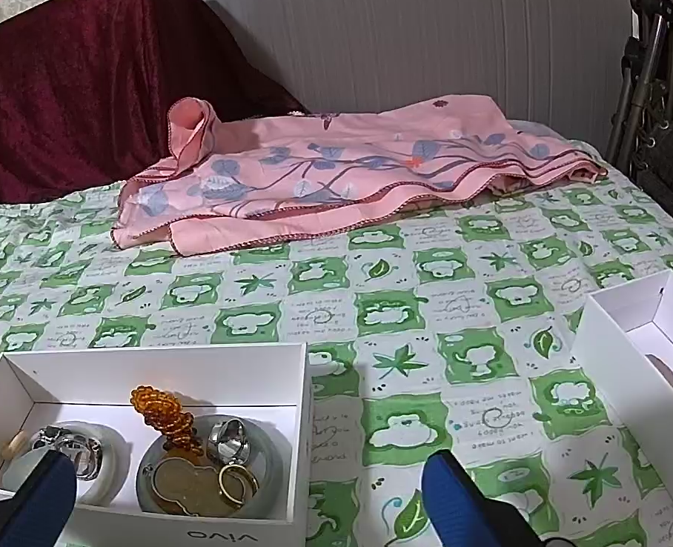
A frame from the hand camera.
**From the camera's point of view, is pixel 276,482 or pixel 283,528 farther away? Reply in plain English.**
Pixel 276,482 is the farther one.

**What's the z-distance of pixel 73,48 from the camera? [metres] Reply in plain English.**
Roughly 0.469 meters from the viewpoint.

**Along the viewing direction, how far away is pixel 550,277? [metres] Reply in plain English.**
I'd estimate 0.323 meters.

**What's the camera depth reading for pixel 399,336? [metres] Reply in plain English.**
The camera is 0.277 meters from pixel 399,336.

